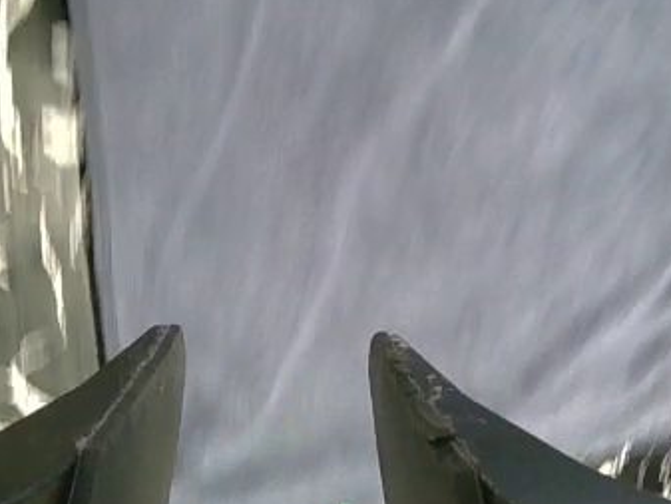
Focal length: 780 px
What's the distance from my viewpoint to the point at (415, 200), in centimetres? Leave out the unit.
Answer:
28.5
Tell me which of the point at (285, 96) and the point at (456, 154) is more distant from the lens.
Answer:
point at (456, 154)
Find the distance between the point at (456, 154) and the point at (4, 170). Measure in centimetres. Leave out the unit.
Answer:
15.4
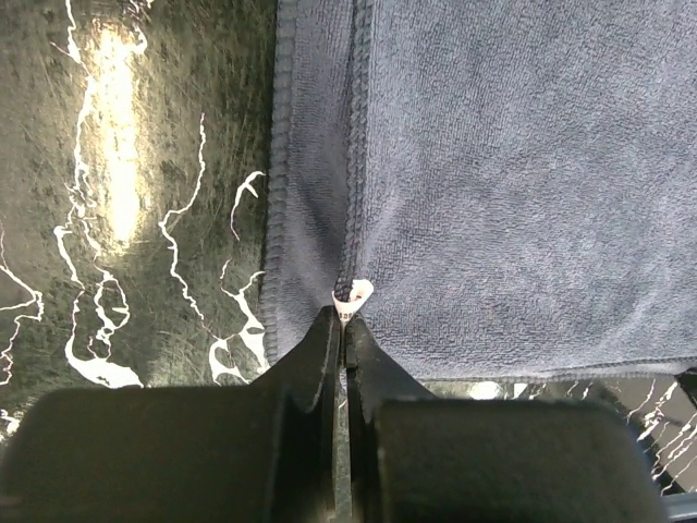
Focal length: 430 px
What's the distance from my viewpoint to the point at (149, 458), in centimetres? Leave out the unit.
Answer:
3.1
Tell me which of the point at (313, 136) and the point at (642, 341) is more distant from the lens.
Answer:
point at (642, 341)
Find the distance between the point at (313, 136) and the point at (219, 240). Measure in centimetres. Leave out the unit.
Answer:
5.2
